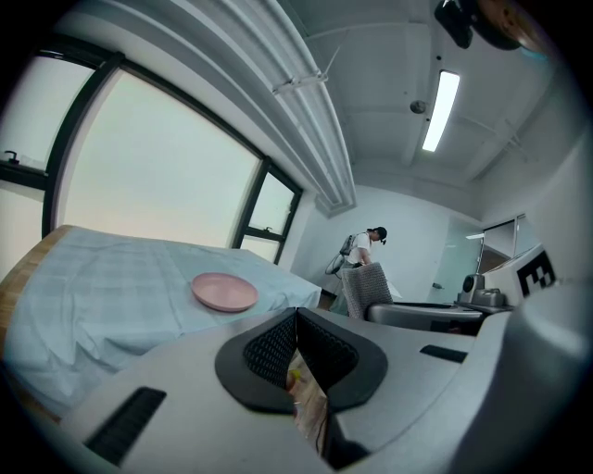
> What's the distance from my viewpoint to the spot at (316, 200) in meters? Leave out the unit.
2.34
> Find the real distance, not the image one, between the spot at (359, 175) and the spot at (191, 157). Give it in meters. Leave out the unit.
3.19
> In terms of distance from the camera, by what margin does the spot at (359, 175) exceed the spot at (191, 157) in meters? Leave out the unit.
2.00
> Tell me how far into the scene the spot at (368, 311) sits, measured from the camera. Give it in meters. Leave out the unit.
0.12
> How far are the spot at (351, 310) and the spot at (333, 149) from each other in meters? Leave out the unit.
1.68
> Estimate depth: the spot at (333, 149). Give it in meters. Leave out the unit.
1.38
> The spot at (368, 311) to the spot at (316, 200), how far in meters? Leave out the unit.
2.34
